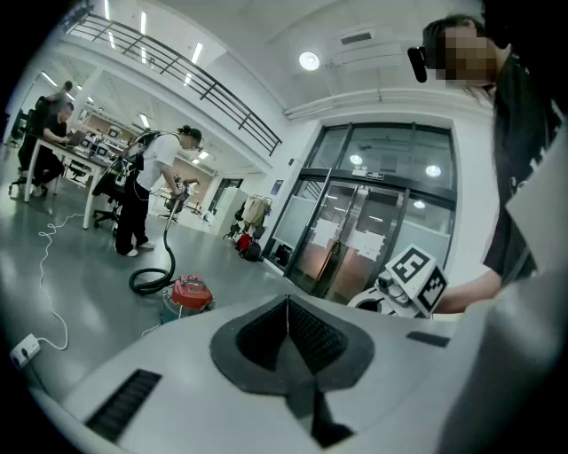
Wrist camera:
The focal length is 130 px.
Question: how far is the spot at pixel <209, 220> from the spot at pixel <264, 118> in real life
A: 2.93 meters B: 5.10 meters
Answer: B

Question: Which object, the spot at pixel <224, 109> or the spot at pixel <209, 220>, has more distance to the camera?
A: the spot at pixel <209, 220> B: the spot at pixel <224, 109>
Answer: A

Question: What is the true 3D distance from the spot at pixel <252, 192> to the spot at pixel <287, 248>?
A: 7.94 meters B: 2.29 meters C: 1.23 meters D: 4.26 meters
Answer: B

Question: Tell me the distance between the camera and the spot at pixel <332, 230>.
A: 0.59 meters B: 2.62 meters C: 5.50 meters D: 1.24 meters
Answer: B

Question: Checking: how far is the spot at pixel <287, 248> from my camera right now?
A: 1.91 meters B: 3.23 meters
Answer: B

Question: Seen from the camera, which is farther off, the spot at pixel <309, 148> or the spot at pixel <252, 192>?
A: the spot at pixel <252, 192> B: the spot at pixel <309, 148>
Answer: A

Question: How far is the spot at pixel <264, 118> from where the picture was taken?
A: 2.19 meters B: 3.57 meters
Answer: B

